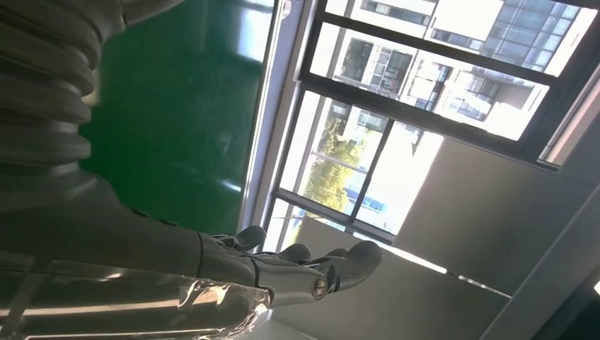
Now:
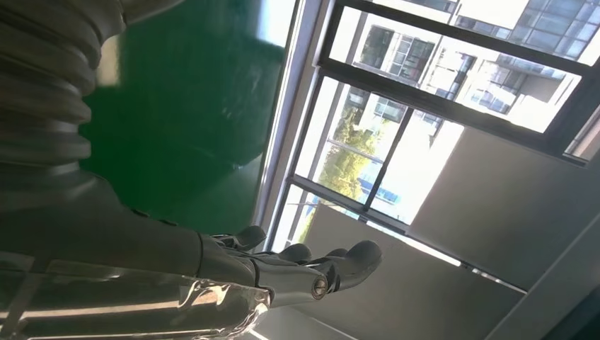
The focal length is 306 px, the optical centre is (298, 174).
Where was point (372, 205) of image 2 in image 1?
[358, 216]
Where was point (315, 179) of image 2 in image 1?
[301, 191]
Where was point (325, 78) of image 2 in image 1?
[307, 92]
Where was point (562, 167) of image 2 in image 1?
[537, 173]
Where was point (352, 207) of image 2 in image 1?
[338, 219]
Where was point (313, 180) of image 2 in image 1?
[298, 193]
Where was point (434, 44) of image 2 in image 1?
[412, 55]
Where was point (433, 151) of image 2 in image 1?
[415, 159]
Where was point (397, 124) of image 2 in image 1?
[380, 133]
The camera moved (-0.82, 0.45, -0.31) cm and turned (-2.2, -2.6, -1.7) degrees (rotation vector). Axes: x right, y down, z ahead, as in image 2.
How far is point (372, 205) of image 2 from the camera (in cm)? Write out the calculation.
In image 1: (358, 216)
Lens distortion: small
Without the rotation = (358, 216) rotated by (2.2, 2.6, 1.7) degrees = (371, 206)
Parallax in x = 371 - 372 = -1 px, too small to triangulate
Depth ≈ 258.8 cm
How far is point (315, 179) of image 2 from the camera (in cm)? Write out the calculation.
In image 1: (301, 191)
Lens distortion: small
Without the rotation = (301, 191) rotated by (2.2, 2.6, 1.7) degrees = (315, 180)
Parallax in y = 180 - 179 = 1 px, too small to triangulate
Depth ≈ 274.2 cm
